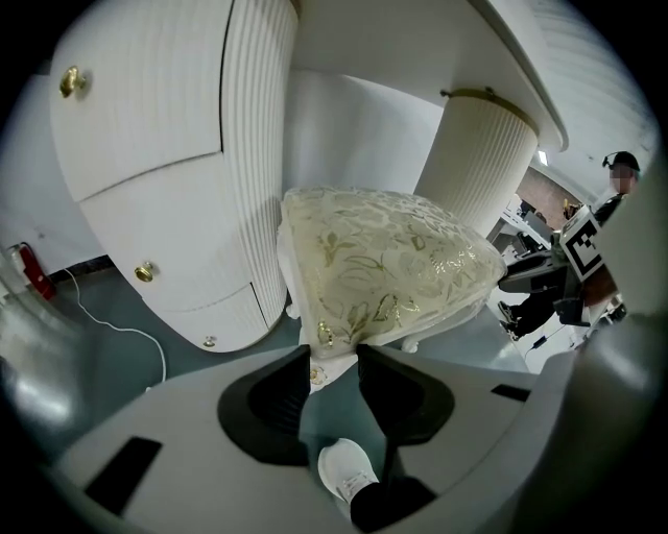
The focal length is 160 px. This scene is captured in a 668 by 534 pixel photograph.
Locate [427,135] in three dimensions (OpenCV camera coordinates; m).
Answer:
(0.434, -0.619, 0.536)

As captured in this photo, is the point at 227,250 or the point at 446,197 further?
the point at 446,197

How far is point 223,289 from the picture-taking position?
0.778ft

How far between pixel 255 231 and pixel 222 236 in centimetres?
5.4

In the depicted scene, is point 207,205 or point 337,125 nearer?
point 207,205

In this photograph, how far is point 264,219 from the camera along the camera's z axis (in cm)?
24.5

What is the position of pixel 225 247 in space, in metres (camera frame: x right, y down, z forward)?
(-0.159, -0.030, 0.205)

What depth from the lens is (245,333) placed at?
333 mm

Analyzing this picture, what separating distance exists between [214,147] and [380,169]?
2.222 feet

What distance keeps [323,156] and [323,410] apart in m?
0.826

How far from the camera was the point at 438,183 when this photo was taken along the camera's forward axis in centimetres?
34.6

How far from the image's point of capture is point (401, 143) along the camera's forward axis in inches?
21.64

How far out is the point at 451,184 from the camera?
31.6 centimetres

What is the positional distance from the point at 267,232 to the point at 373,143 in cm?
59.2

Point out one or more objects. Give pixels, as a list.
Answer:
- white dressing table (256, 158)

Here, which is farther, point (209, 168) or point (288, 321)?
point (288, 321)

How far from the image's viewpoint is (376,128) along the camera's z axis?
493 mm

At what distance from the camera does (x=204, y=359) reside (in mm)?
320
